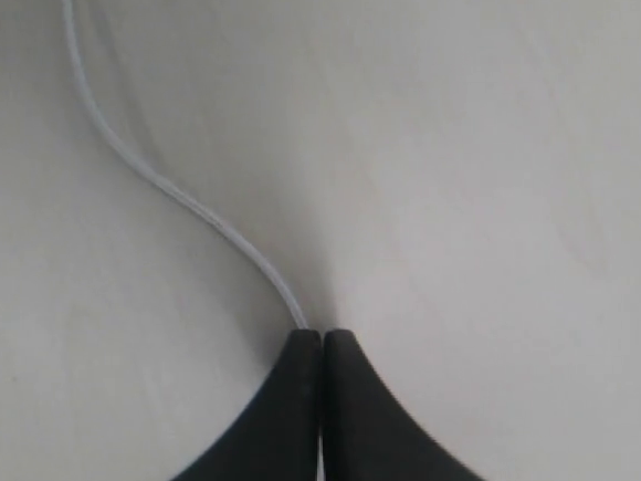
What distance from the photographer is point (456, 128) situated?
0.14m

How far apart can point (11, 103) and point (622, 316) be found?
0.15 metres

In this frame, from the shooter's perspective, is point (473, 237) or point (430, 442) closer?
point (430, 442)

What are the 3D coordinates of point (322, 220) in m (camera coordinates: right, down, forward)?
(0.000, -0.005, 0.131)

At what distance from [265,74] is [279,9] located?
0.02 meters

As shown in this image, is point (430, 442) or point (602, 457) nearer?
point (430, 442)

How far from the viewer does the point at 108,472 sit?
12.4 centimetres

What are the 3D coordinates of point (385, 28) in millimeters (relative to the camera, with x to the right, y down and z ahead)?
(16, -53, 135)

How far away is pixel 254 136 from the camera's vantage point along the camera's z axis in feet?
0.43

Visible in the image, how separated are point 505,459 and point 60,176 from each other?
12.4cm

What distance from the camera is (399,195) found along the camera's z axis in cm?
13.4

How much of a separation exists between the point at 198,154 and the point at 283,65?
3.0cm

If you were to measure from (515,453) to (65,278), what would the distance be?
4.44 inches

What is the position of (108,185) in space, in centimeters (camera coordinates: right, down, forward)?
(-4.9, -1.3, 12.7)

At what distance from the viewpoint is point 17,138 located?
0.12 metres

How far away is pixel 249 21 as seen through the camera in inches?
5.20

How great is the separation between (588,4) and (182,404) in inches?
5.58

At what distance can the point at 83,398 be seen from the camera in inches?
4.89

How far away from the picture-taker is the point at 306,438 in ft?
0.26

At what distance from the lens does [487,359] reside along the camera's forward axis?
0.439 ft

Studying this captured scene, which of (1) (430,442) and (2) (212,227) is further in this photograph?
(2) (212,227)
